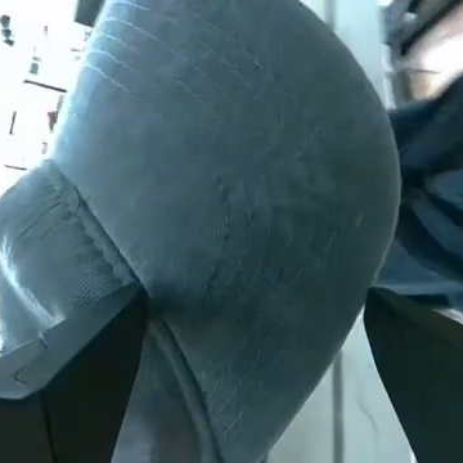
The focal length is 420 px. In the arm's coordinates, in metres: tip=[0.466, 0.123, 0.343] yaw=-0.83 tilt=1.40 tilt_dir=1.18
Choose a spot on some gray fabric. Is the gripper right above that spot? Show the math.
Gray fabric: pixel (212, 192)
Where the gripper would land: (272, 309)
Gap right in the picture ≈ 0.015 m, ignoring height (the point only appears left of the landing spot because of the viewpoint)
Gap up in the picture ≈ 0.021 m
Picture right, in the arm's axes = (cos(yaw), sin(yaw)) = (cos(-0.83), sin(-0.83)) = (0.675, -0.738)
Picture up, in the arm's axes = (-sin(yaw), cos(yaw)) = (0.738, 0.675)
Move = gap right × picture right + gap up × picture up = 0.015 × (0.675, -0.738) + 0.021 × (0.738, 0.675) = (0.026, 0.003) m
Goal = tip + move = (0.466, 0.123) + (0.026, 0.003) = (0.492, 0.126) m
Length of the move = √(0.026² + 0.003²) = 0.026 m
Lined up (within 0.02 m)? 0.026 ≥ 0.02, so no
